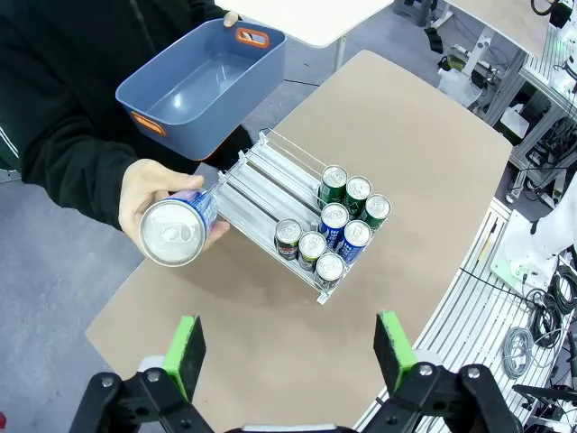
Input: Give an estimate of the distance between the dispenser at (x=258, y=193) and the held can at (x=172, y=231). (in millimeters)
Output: Roughly 475 mm
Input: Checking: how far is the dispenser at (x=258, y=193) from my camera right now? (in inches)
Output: Roughly 30.3 in
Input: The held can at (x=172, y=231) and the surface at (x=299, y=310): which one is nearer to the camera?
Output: The held can at (x=172, y=231)
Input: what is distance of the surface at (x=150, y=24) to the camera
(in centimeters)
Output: Roughly 51.0 cm
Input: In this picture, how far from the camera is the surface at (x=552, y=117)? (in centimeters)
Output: Roughly 131.6 cm
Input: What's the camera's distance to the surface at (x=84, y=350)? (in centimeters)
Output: Roughly 139.2 cm
